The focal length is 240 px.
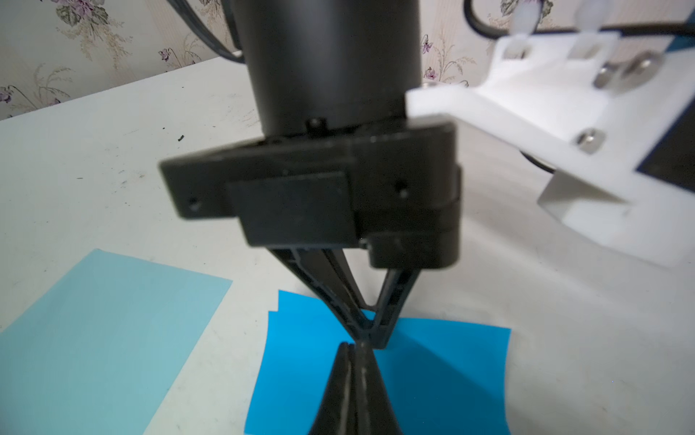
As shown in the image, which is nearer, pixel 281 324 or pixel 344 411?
pixel 344 411

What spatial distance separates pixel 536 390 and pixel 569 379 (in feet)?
0.063

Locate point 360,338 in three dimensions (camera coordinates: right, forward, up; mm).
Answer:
(5, 122, -57)

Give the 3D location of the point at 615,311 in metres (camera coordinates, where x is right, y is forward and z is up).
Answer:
(0.160, 0.146, -0.053)

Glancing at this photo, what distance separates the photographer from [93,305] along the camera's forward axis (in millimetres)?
156

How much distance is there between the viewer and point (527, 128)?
6.2 centimetres

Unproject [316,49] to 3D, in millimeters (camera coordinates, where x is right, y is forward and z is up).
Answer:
(-8, 61, 39)

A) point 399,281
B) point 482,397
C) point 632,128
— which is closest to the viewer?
point 632,128

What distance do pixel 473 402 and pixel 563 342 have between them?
64 millimetres

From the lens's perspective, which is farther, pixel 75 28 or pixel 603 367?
pixel 75 28

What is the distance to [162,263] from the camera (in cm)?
17.6

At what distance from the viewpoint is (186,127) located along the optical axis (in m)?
0.313

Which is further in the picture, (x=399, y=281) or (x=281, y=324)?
(x=281, y=324)

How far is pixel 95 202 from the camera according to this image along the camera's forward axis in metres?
0.221

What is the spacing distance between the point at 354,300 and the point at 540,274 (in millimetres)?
131

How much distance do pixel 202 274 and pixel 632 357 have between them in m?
0.259

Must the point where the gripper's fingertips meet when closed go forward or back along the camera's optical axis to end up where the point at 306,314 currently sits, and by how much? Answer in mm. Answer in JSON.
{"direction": "forward", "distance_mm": 54}

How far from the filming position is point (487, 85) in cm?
7.5

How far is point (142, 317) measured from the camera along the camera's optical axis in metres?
0.150

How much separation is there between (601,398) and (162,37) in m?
0.729

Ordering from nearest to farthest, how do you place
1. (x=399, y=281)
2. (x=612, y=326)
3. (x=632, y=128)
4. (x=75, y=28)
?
(x=632, y=128), (x=399, y=281), (x=612, y=326), (x=75, y=28)

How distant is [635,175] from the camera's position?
6.2 centimetres

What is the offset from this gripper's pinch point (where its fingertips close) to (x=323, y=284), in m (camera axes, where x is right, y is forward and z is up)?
(-0.012, 0.009, 0.024)

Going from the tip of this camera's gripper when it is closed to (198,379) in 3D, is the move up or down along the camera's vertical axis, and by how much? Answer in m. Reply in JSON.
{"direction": "down", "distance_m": 0.030}

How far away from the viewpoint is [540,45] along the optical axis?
6.8cm

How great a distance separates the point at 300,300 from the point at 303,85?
0.123 m

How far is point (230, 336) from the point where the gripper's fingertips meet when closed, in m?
0.086
